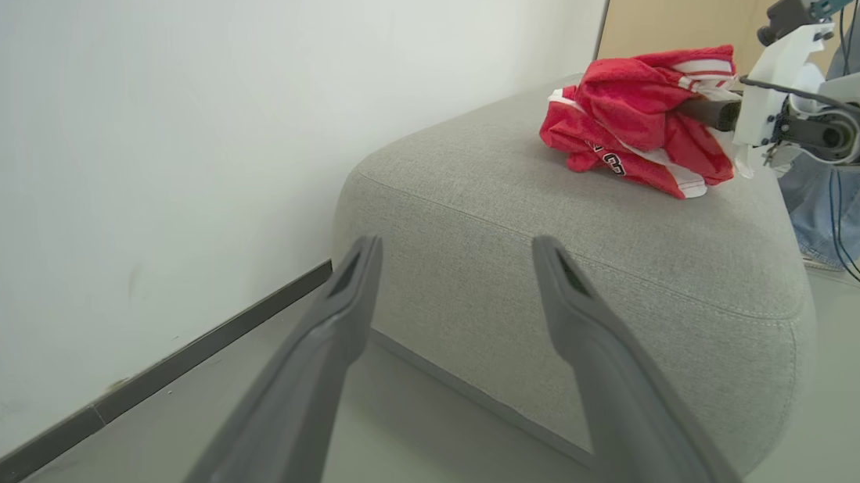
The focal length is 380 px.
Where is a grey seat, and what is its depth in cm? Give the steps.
Pixel: (591, 235)
Opposite edges: (365, 159), (808, 382)
Size in the image = sqrt((808 - 365)^2 + (382 - 159)^2) = 496 px
True size ≈ 52.7 cm
Depth = focal length * true size / size in the image = 380 * 52.7 / 496 = 40.4 cm
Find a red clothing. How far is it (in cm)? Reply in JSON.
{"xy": [630, 110], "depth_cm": 40.0}
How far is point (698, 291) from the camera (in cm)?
33.5
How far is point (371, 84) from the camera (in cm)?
74.5
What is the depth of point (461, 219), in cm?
42.8
